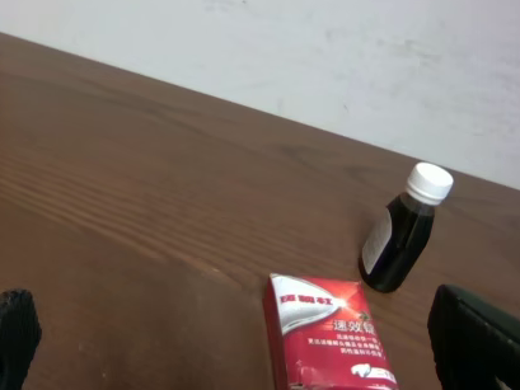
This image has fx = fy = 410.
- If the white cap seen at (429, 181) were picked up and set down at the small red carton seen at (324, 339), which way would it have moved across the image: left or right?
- Left
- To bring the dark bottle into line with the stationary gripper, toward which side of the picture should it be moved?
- Left
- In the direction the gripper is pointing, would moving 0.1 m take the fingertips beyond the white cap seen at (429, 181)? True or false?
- False
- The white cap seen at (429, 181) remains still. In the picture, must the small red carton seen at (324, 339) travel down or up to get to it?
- Up
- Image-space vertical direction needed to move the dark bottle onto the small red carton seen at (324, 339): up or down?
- Down
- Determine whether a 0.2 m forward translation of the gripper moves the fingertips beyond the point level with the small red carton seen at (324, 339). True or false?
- True
